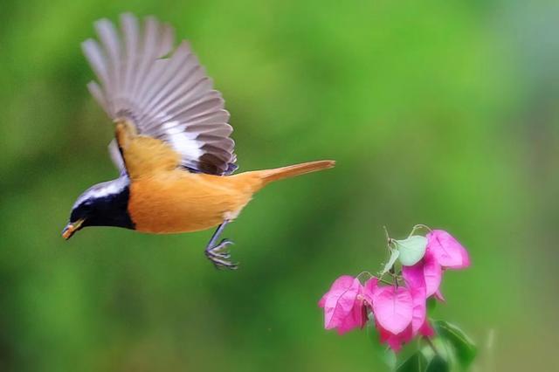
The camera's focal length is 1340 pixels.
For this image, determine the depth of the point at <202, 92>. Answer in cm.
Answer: 69.9 cm
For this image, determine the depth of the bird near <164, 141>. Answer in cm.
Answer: 70.7 cm
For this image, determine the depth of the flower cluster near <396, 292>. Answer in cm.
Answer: 62.7 cm
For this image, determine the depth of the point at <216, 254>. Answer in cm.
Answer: 70.3 cm
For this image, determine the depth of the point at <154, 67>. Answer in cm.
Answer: 68.6 cm
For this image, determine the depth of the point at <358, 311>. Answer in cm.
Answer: 64.6 cm
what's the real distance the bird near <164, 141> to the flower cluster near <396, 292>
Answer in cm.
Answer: 15.9 cm
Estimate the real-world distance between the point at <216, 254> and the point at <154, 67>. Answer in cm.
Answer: 10.3 cm
